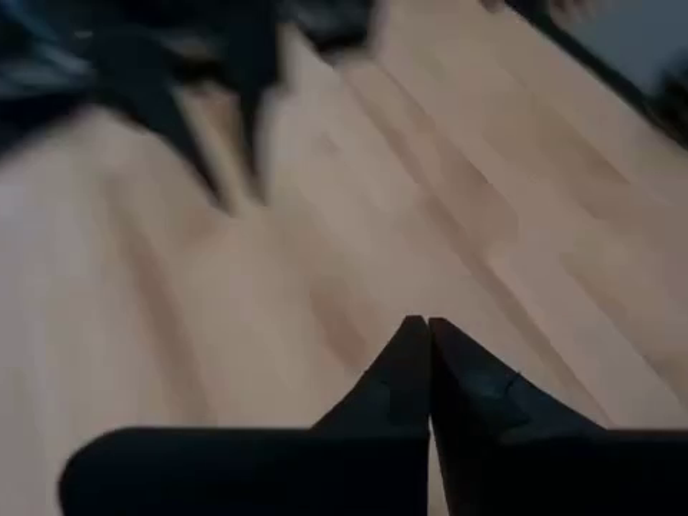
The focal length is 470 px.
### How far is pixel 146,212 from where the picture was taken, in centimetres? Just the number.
47.8

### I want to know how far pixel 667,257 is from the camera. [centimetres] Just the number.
32.0

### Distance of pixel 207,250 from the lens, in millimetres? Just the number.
436

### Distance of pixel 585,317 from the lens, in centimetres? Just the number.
31.7

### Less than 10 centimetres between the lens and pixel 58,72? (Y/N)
N

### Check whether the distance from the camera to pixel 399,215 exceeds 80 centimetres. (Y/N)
N

